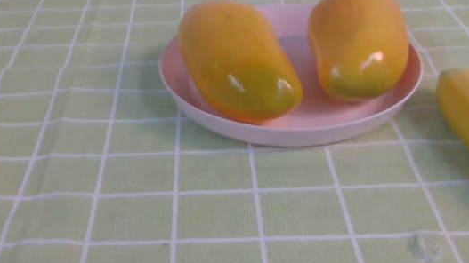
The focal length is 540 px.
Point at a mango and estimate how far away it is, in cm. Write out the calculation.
Position in the image: (243, 73)
Endpoints: (194, 83), (277, 40)
Apparent size = sqrt((277 - 194)^2 + (83 - 40)^2) = 93 px
Real size ≈ 6.3 cm
Depth = focal length * real size / apparent size = 540 * 6.3 / 93 = 36.6 cm
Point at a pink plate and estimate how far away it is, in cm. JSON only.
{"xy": [322, 121], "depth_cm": 36.8}
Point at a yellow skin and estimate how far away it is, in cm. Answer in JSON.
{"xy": [455, 82], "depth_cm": 34.6}
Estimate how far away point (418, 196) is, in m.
0.307
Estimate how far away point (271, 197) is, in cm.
31.6
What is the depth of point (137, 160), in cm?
35.1
